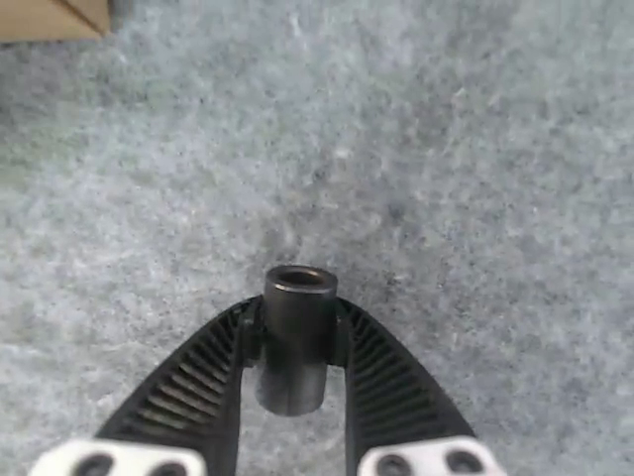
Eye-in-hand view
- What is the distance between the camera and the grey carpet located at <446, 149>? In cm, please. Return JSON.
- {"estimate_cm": 12.7}
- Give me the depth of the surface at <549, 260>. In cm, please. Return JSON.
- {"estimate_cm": 13.2}
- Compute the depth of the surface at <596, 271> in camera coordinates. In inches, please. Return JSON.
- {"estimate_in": 5.2}
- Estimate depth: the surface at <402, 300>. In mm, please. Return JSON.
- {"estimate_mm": 134}
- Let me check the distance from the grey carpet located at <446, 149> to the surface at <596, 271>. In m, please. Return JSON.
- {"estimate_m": 0.058}
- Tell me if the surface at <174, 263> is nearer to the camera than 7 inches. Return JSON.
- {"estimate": true}
